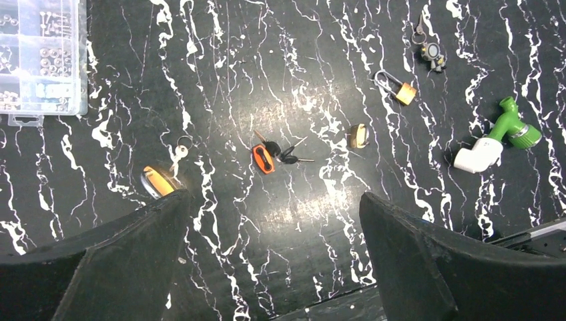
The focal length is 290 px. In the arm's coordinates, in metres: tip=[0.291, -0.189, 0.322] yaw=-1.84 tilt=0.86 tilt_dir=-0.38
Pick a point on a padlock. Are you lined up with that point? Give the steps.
Padlock: pixel (407, 91)
Going straight down, the gripper lands at: (251, 169)
Gap right in the image ≈ 0.251 m
Gap up in the image ≈ 0.126 m
Image right, in the arm's axes = (cos(yaw), sin(yaw)) = (cos(-1.84), sin(-1.84)) = (-0.266, -0.964)
Image up, in the arm's axes = (-sin(yaw), cos(yaw)) = (0.964, -0.266)
Move = gap right × image right + gap up × image up = 0.251 × (-0.266, -0.964) + 0.126 × (0.964, -0.266) = (0.055, -0.275) m
Target = tip + move = (0.291, -0.189) + (0.055, -0.275) = (0.346, -0.464) m
Distance to move = √(0.055² + (-0.275)²) = 0.280 m
Lined up (within 0.02 m)? 0.280 ≥ 0.02, so no
